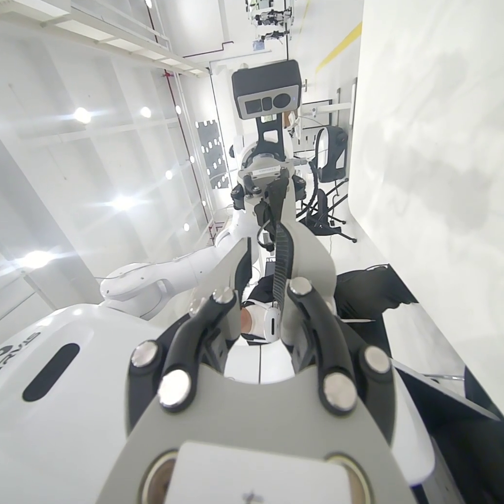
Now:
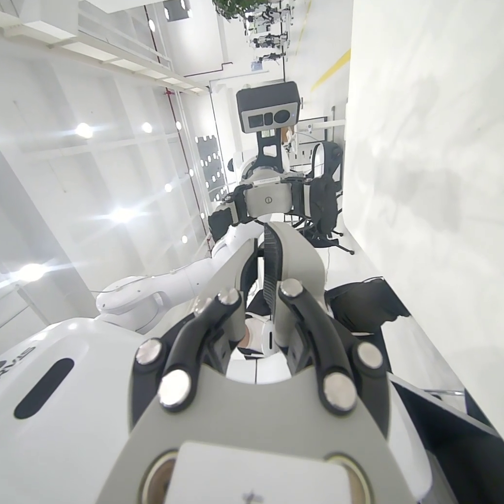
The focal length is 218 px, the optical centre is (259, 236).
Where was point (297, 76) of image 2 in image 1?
[302, 56]
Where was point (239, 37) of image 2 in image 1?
[240, 14]
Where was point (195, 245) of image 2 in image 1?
[196, 233]
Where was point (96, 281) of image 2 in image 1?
[100, 268]
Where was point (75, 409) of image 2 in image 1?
[83, 394]
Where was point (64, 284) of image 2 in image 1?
[68, 271]
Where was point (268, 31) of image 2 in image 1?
[271, 6]
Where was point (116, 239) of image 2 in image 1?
[118, 226]
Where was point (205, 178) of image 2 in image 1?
[206, 164]
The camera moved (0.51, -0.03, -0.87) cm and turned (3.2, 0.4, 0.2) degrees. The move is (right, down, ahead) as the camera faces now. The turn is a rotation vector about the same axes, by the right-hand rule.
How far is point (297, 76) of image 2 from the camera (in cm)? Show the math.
Match in image 1: (302, 56)
Lens distortion: small
Corrected for the turn = (302, 56) rotated by (-3.2, -0.4, -0.2) degrees = (298, 76)
Disparity in x = 298 - 297 = 1 px, too small to triangulate
Depth ≈ 502.3 cm
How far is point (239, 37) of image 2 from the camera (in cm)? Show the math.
Match in image 1: (240, 14)
Lens distortion: small
Corrected for the turn = (240, 14) rotated by (-3.2, -0.4, -0.2) degrees = (239, 37)
Disparity in x = 239 - 239 = 0 px, too small to triangulate
Depth ≈ 594.8 cm
